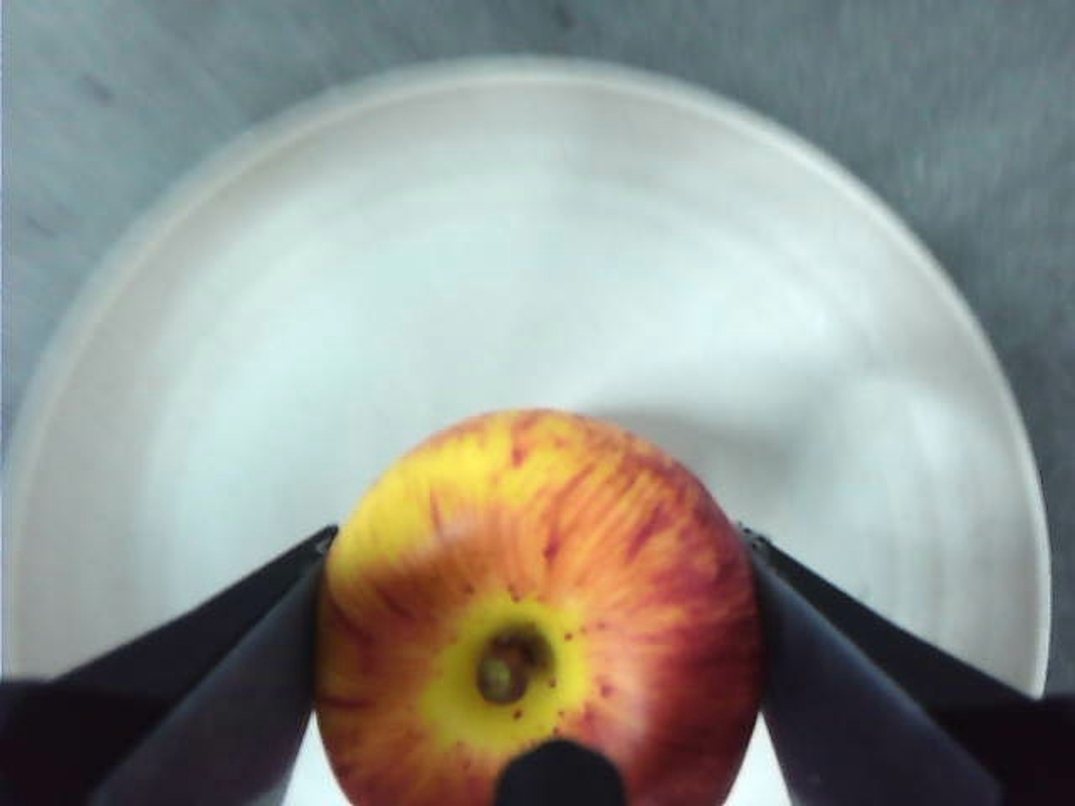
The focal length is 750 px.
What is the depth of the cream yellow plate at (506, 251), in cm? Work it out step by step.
Actual size ≈ 22.0 cm
Opposite edges: (41, 363), (1003, 380)
Size in the image = √((1003 - 41)² + (380 - 363)²) = 962 px
Depth = focal length · actual size / size in the image = 750 · 22.0 / 962 = 17.2 cm
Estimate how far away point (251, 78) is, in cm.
19.0
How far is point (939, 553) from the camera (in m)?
0.156
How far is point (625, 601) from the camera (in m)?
0.100
